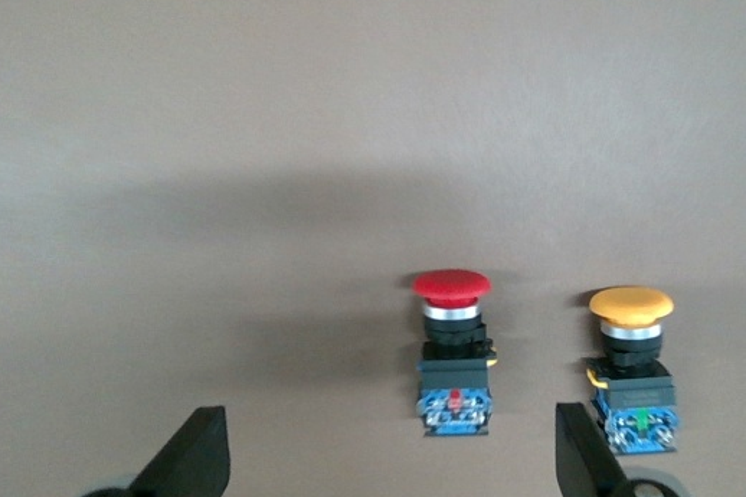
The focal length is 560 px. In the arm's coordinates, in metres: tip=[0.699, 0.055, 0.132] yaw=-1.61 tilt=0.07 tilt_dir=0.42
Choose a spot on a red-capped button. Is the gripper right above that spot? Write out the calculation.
Red-capped button: pixel (448, 288)
Spot straight below the gripper: (413, 311)
Offset right in the image ≈ 0.018 m
Offset up in the image ≈ 0.018 m
Image right, in the arm's axes = (cos(yaw), sin(yaw)) = (cos(-1.61), sin(-1.61)) = (-0.039, -0.999)
Image up, in the arm's axes = (-sin(yaw), cos(yaw)) = (0.999, -0.039)
Move = offset right * image right + offset up * image up = 0.018 * (-0.039, -0.999) + 0.018 * (0.999, -0.039) = (0.017, -0.019) m
New position = tip + move = (0.699, 0.055) + (0.017, -0.019) = (0.716, 0.036) m
Distance to move = sqrt(0.017^2 + (-0.019)^2) = 0.025 m
Lined up (within 0.02 m)? 0.025 >= 0.02, so no
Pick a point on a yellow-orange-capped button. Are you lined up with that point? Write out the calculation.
Yellow-orange-capped button: pixel (628, 306)
Spot straight below the gripper: (413, 311)
Offset right in the image ≈ 0.105 m
Offset up in the image ≈ 0.008 m
Image right, in the arm's axes = (cos(yaw), sin(yaw)) = (cos(-1.61), sin(-1.61)) = (-0.039, -0.999)
Image up, in the arm's axes = (-sin(yaw), cos(yaw)) = (0.999, -0.039)
Move = offset right * image right + offset up * image up = 0.105 * (-0.039, -0.999) + 0.008 * (0.999, -0.039) = (0.004, -0.105) m
New position = tip + move = (0.699, 0.055) + (0.004, -0.105) = (0.703, -0.050) m
Distance to move = sqrt(0.004^2 + (-0.105)^2) = 0.105 m
Lined up (within 0.02 m)? 0.105 >= 0.02, so no
